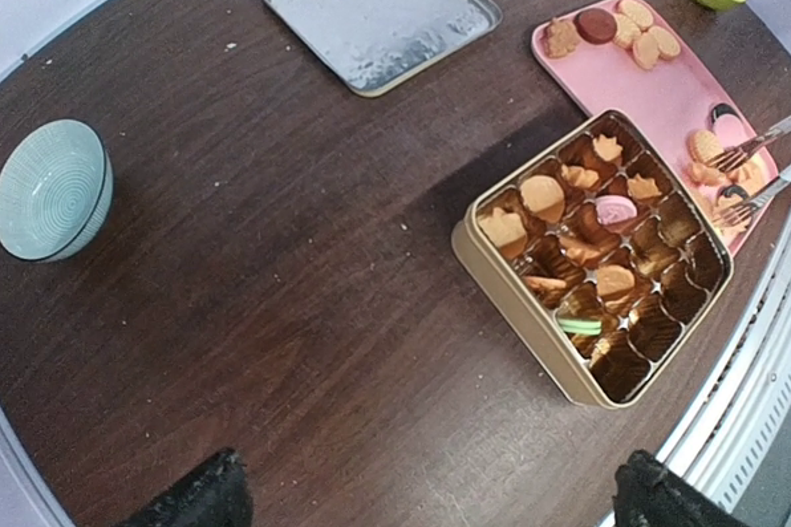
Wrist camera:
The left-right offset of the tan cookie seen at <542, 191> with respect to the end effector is 8 centimeters to the right.
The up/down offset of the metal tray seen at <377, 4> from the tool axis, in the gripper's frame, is 15 centimeters up.
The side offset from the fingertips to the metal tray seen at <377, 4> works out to 6 centimeters to the left.
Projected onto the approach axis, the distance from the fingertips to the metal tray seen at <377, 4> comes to 40 centimeters.
